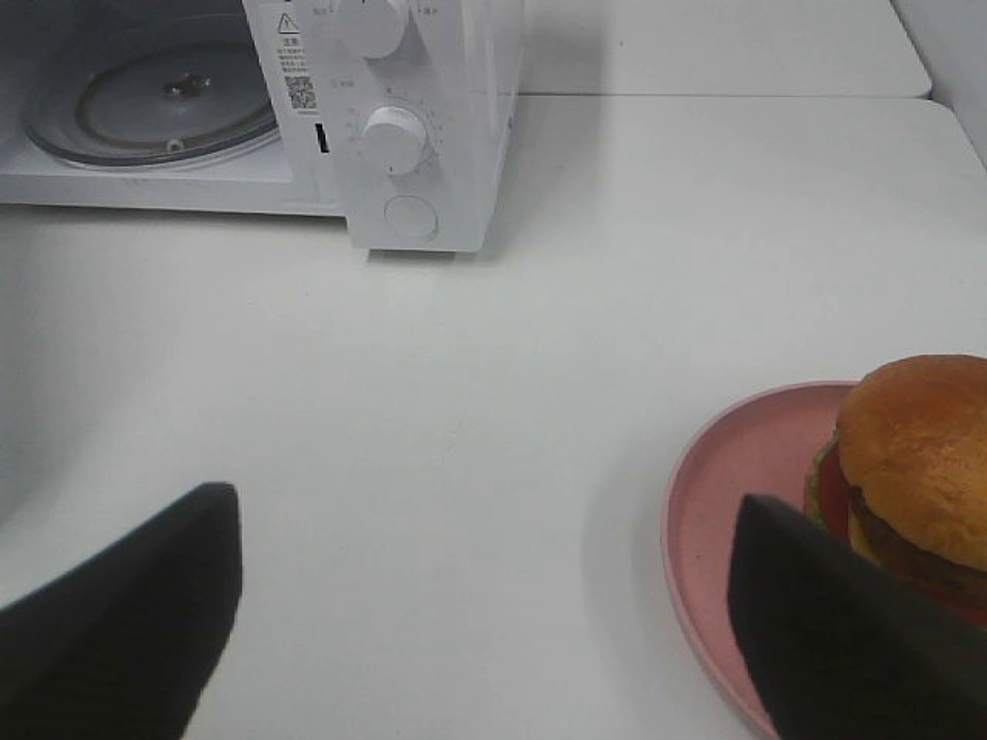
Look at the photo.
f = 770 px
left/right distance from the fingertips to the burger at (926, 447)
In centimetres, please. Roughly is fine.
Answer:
Centering the tool tip on the burger at (926, 447) calls for a sideways translation of 14 centimetres to the right.
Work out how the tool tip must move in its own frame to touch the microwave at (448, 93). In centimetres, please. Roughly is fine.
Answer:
I can touch the microwave at (448, 93) with my fingertips by moving 2 centimetres to the left, 5 centimetres up and 37 centimetres forward.
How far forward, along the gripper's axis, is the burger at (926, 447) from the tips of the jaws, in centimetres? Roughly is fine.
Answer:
The burger at (926, 447) lies ahead of the gripper tips, along the gripper axis, by 13 centimetres.
